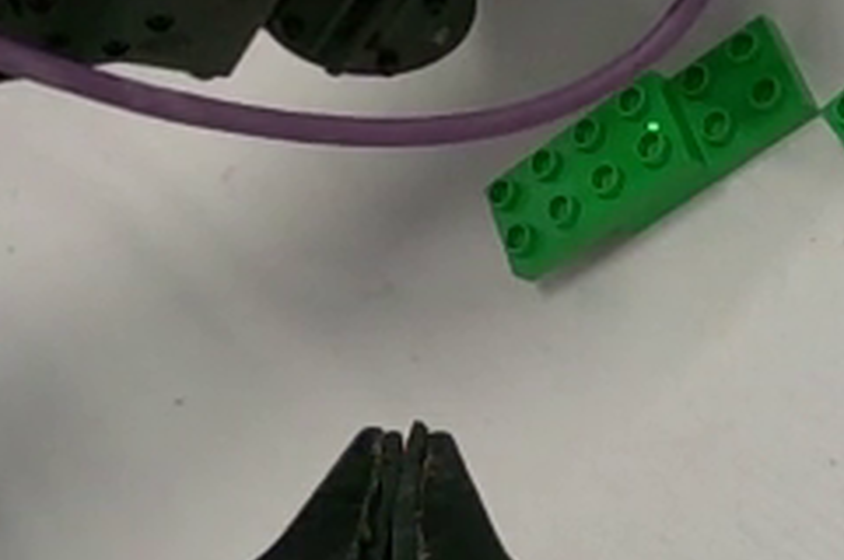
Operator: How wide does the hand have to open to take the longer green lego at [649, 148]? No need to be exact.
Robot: 4 cm
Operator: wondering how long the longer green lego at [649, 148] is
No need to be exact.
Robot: 10 cm
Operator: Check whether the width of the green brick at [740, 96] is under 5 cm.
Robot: Yes
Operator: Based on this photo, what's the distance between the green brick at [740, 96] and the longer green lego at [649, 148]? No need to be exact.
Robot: 3 cm
